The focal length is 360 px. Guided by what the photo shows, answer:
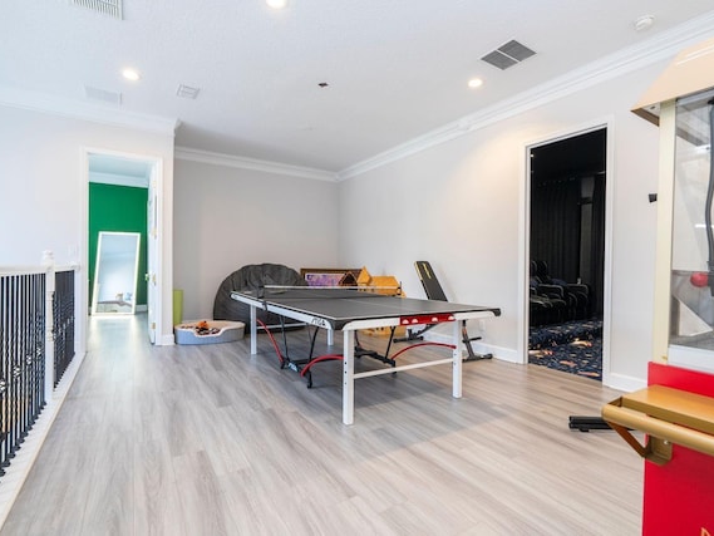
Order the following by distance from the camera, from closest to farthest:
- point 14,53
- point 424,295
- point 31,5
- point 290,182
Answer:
point 31,5 → point 14,53 → point 424,295 → point 290,182

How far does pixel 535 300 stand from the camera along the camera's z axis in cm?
557

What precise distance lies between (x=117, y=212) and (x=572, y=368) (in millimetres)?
8902

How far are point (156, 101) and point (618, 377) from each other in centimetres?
559

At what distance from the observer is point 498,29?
2.89 metres

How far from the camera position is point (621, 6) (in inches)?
104

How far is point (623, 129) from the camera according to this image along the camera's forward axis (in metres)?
3.28

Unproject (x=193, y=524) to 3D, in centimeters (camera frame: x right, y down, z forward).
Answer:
(-69, 109, 149)

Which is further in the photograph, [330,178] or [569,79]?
[330,178]

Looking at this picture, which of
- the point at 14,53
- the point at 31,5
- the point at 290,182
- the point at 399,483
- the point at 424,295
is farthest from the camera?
the point at 290,182

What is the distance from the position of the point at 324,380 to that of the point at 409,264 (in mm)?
2817

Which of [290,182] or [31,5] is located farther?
[290,182]

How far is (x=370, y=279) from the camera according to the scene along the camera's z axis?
6.11 meters

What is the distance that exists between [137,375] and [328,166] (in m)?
4.96

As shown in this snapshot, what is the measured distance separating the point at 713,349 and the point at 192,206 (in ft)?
21.0

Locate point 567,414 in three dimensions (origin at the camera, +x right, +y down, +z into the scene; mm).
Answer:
(1555, 1085, 2683)

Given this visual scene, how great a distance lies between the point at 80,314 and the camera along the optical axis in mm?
4187

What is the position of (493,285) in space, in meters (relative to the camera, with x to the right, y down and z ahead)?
(1.66, 0.21, 4.39)

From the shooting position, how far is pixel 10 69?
343 cm

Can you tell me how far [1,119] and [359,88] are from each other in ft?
13.2

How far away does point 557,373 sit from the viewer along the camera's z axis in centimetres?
372

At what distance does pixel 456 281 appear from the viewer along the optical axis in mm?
4884

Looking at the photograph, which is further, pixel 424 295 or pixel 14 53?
pixel 424 295
